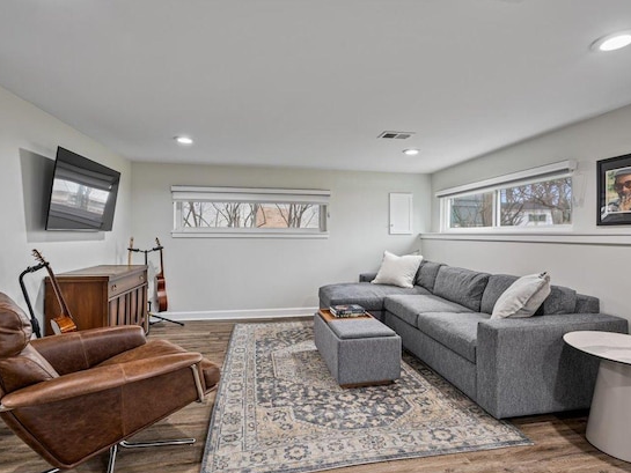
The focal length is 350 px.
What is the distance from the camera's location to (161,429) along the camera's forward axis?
220 cm

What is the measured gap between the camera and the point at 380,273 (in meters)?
4.71

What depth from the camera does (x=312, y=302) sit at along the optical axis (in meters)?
5.13

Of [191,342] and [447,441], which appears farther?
[191,342]

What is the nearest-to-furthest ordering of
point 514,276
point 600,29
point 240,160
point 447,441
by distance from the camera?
point 600,29 < point 447,441 < point 514,276 < point 240,160

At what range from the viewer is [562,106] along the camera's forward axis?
2.58 meters

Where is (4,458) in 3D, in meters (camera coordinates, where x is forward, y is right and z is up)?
(1.91, -1.68, -1.20)

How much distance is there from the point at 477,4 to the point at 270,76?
1195mm

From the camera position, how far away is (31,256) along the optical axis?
2.70m

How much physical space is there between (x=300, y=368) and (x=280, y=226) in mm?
2498

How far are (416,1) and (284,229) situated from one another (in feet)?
12.7

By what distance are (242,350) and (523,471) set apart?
2.54 meters

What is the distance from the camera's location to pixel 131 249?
4.41 m

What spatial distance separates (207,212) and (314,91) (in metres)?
3.13

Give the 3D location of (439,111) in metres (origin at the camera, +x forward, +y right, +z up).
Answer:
(2.74, 0.98, 0.99)

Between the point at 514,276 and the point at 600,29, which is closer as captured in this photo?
the point at 600,29

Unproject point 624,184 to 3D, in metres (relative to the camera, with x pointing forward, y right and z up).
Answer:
(2.52, 2.26, 0.38)

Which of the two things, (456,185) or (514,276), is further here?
(456,185)

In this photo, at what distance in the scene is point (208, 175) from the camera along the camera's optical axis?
4861 mm

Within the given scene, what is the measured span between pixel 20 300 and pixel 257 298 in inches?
109

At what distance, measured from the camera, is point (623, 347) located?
6.44 feet

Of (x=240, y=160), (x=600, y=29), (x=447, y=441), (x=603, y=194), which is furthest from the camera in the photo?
(x=240, y=160)

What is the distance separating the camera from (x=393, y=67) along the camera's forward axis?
6.67 feet
